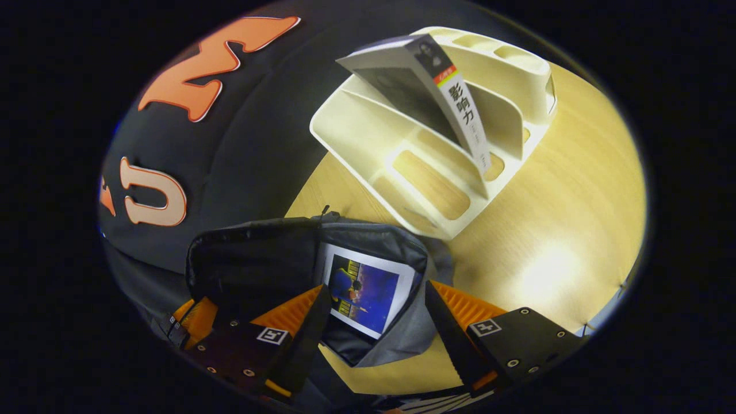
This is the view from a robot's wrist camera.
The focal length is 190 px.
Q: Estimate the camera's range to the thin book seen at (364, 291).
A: 11.3 in
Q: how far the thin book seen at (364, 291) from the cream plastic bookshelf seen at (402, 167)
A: 10.3 in
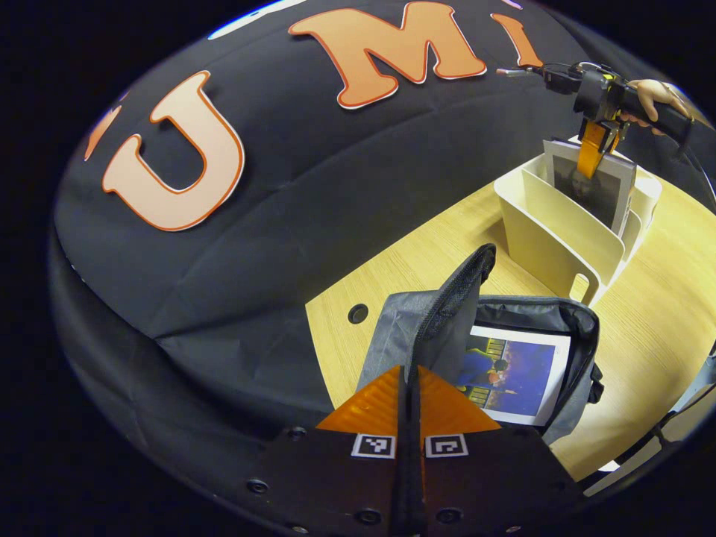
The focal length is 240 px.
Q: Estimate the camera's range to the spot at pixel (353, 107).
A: 13.4 in
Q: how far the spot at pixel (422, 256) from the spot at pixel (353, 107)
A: 16.5 in
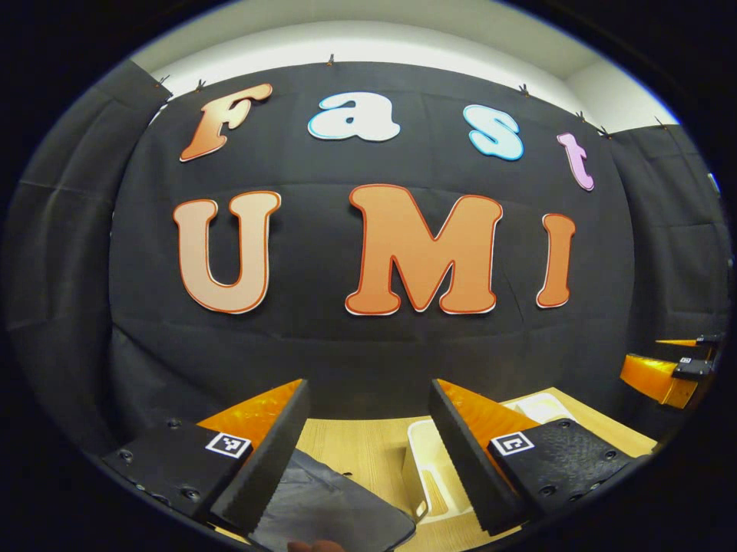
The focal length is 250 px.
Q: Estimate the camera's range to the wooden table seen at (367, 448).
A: 18.9 in
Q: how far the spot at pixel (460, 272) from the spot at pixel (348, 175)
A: 13.0 in
